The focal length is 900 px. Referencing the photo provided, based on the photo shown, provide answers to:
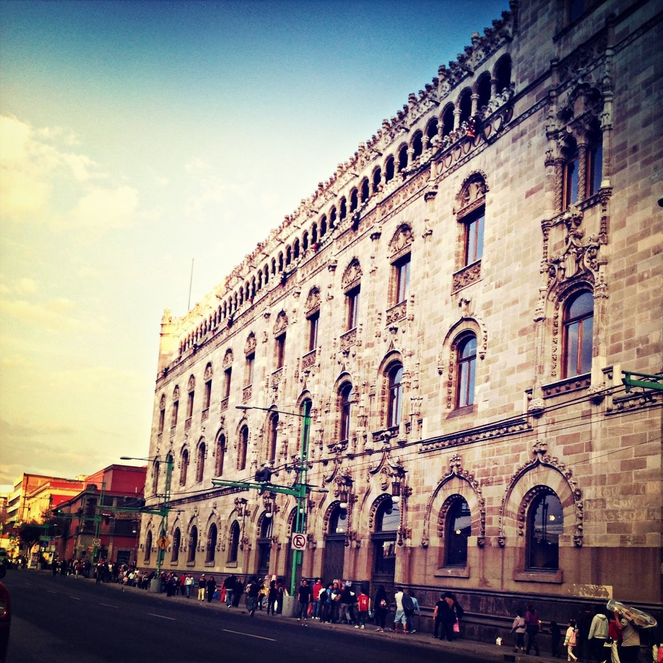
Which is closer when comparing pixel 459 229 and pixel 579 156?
pixel 579 156

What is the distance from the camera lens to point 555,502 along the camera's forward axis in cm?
2673

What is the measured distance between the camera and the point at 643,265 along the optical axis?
79.8ft

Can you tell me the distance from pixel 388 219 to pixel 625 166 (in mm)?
15566

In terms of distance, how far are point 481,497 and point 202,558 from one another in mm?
34067

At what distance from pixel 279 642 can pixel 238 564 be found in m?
29.7

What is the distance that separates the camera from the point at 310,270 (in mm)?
48781

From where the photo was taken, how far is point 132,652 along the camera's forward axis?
60.5ft

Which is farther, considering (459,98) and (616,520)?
(459,98)

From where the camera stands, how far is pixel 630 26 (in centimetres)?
2675

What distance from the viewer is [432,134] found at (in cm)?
3759

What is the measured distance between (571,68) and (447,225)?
26.3ft

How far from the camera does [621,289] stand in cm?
2491

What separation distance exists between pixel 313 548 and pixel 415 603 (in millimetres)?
11451

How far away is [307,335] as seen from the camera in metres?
47.8

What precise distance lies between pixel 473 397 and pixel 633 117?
11.0 meters

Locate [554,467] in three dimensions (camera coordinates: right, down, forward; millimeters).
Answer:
(6561, 4021, 26516)

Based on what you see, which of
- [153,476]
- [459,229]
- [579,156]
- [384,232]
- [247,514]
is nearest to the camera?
[579,156]

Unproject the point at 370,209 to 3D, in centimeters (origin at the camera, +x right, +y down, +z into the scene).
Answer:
(181, -567, 4188)

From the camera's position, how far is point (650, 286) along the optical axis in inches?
941

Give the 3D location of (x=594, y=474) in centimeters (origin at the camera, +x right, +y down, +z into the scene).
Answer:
(723, 393, 2480)

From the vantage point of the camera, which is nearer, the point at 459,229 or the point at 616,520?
the point at 616,520

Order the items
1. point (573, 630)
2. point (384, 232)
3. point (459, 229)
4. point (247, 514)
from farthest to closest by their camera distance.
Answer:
point (247, 514)
point (384, 232)
point (459, 229)
point (573, 630)
